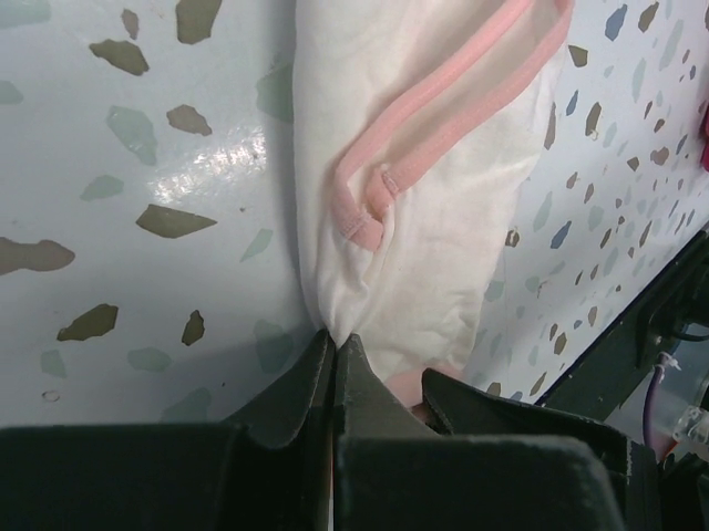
How far is the underwear at 443,220 from the end effector fingertips (mm)?
Answer: approx 55 millimeters
